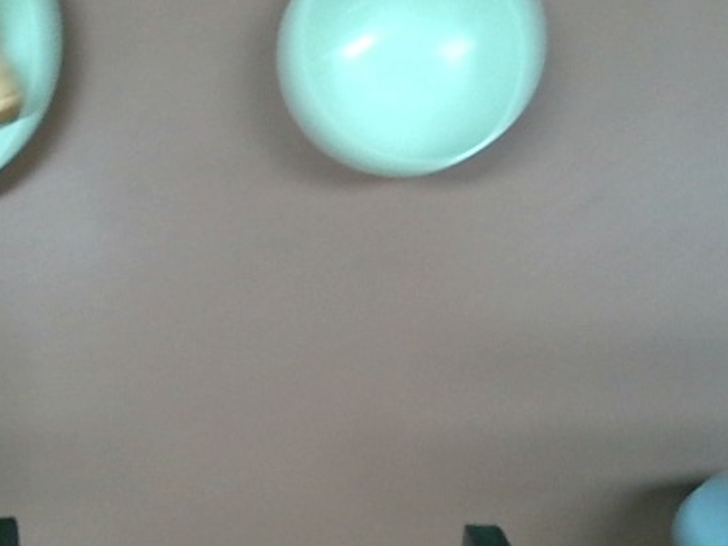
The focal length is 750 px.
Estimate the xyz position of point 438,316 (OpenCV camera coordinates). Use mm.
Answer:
(45, 27, 472)

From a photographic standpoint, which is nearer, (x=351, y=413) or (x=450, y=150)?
(x=450, y=150)

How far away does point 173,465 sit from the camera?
463 millimetres

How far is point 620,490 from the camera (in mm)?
481

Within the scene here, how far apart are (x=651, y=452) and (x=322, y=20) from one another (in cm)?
33.0

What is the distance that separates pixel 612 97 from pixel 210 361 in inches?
11.68

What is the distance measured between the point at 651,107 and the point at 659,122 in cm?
1.1

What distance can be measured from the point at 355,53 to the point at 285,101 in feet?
0.17

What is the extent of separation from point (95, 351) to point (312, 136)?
19.2 cm

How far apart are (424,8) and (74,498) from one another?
372 mm

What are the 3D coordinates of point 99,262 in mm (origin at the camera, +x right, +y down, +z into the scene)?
(-166, -7, 459)

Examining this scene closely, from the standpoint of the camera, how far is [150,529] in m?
0.46

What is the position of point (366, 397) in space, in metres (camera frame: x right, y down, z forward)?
(0.001, 0.078, 0.470)

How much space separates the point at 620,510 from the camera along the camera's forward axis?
481 mm

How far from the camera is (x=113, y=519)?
46.1 centimetres

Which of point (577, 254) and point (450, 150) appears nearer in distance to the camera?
point (450, 150)

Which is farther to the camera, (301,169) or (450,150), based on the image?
(301,169)

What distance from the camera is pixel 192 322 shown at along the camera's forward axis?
46.3 cm

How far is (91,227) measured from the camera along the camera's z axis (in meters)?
0.46

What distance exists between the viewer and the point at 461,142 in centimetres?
43.1

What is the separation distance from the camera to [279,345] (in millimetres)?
466
